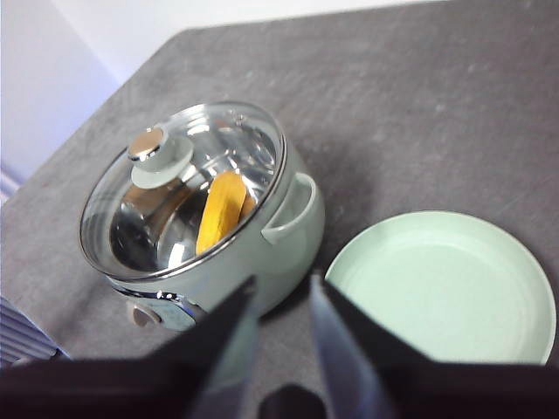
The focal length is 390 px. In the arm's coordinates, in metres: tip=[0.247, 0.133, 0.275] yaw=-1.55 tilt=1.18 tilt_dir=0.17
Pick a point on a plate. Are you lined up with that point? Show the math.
Plate: at (443, 278)
Spot straight below the gripper: below the picture
Error right in the picture ≈ 0.076 m
Error up in the picture ≈ 0.143 m
Picture right, in the arm's axes = (cos(yaw), sin(yaw)) = (cos(-1.55), sin(-1.55)) = (0.021, -1.000)
Picture up, in the arm's axes = (-sin(yaw), cos(yaw)) = (1.000, 0.021)
Move = error right × picture right + error up × picture up = 0.076 × (0.021, -1.000) + 0.143 × (1.000, 0.021) = (0.145, -0.073) m
Goal = tip + move = (0.247, 0.133) + (0.145, -0.073) = (0.392, 0.060) m
Length of the move = √(0.145² + (-0.073)²) = 0.162 m
Lined up (within 0.02 m)? 0.162 ≥ 0.02, so no
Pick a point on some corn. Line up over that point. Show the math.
Corn: at (228, 191)
Spot straight below the gripper: below the picture
Error right in the picture ≈ -0.133 m
Error up in the picture ≈ 0.268 m
Picture right, in the arm's axes = (cos(yaw), sin(yaw)) = (cos(-1.55), sin(-1.55)) = (0.021, -1.000)
Picture up, in the arm's axes = (-sin(yaw), cos(yaw)) = (1.000, 0.021)
Move = error right × picture right + error up × picture up = -0.133 × (0.021, -1.000) + 0.268 × (1.000, 0.021) = (0.265, 0.139) m
Goal = tip + move = (0.247, 0.133) + (0.265, 0.139) = (0.512, 0.272) m
Length of the move = √(0.265² + 0.139²) = 0.299 m
Already lined up (within 0.02 m)? 0.299 ≥ 0.02, so no
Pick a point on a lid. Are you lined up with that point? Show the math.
Lid: at (144, 207)
Spot straight below the gripper: below the picture
Error right in the picture ≈ -0.245 m
Error up in the picture ≈ 0.271 m
Picture right, in the arm's axes = (cos(yaw), sin(yaw)) = (cos(-1.55), sin(-1.55)) = (0.021, -1.000)
Picture up, in the arm's axes = (-sin(yaw), cos(yaw)) = (1.000, 0.021)
Move = error right × picture right + error up × picture up = -0.245 × (0.021, -1.000) + 0.271 × (1.000, 0.021) = (0.266, 0.251) m
Goal = tip + move = (0.247, 0.133) + (0.266, 0.251) = (0.513, 0.384) m
Length of the move = √(0.266² + 0.251²) = 0.366 m
Lined up (within 0.02 m)? 0.366 ≥ 0.02, so no
